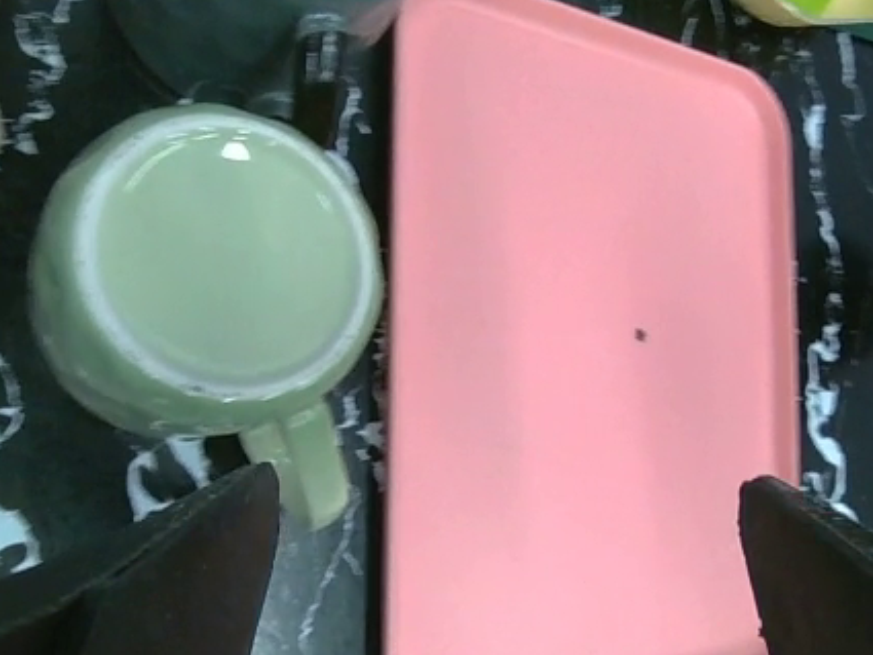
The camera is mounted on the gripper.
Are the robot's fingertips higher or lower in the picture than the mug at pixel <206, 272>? In the picture, the robot's fingertips appear lower than the mug at pixel <206, 272>.
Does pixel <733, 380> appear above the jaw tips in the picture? Yes.
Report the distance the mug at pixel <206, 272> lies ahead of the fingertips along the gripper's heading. The mug at pixel <206, 272> is 2.4 inches ahead.
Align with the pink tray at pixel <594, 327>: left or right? Pretty sure it's right.
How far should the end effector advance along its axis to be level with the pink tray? Something like 6.7 inches.
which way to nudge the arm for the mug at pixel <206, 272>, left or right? It's left for the mug at pixel <206, 272>.
